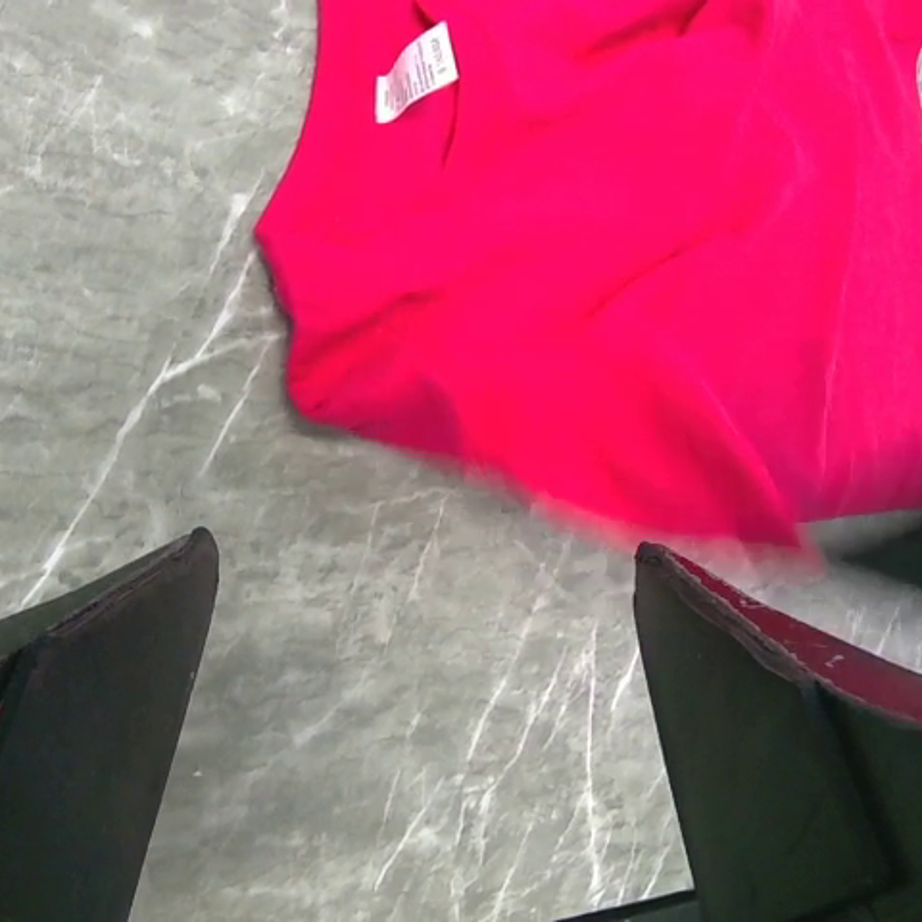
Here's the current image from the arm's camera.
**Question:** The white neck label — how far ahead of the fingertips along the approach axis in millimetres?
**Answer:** About 233 millimetres, forward only.

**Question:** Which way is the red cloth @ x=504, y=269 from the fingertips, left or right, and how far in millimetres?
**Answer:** Roughly 26 millimetres to the right for the red cloth.

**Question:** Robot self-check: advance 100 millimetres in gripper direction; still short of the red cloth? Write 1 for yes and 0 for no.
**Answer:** 1

